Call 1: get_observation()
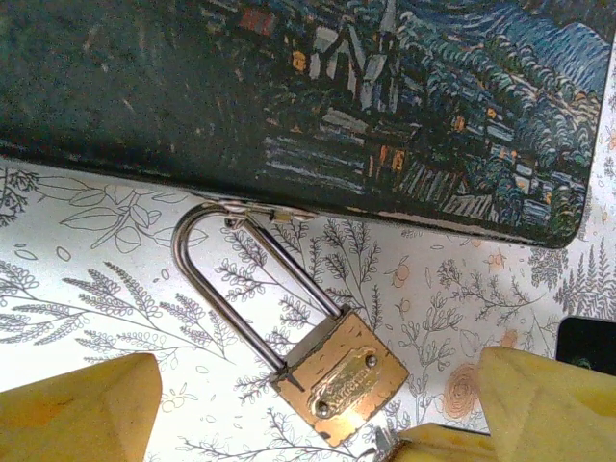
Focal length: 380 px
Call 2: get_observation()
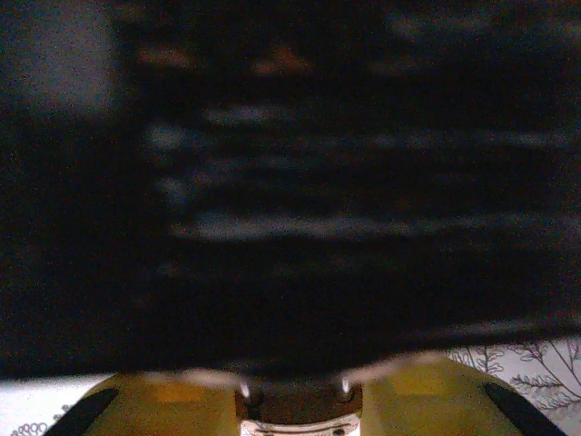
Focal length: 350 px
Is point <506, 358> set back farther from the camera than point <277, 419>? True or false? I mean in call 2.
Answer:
True.
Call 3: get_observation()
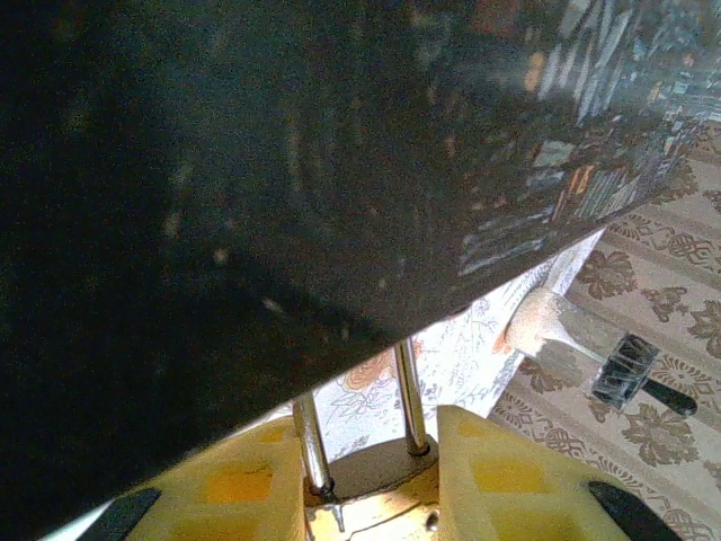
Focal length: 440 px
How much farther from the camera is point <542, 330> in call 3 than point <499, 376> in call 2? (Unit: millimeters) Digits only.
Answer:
273
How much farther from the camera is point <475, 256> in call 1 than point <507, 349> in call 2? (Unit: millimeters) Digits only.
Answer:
134
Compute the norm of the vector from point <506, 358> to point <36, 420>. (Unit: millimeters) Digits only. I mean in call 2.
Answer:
140
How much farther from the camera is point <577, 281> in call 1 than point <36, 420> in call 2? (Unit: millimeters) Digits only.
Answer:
225
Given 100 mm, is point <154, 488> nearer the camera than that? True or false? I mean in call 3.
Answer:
True.
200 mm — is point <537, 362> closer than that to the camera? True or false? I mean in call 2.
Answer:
True.
